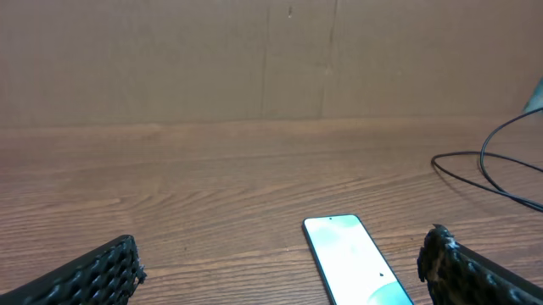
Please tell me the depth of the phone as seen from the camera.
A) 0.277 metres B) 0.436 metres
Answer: A) 0.277 metres
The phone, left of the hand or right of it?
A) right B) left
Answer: A) right
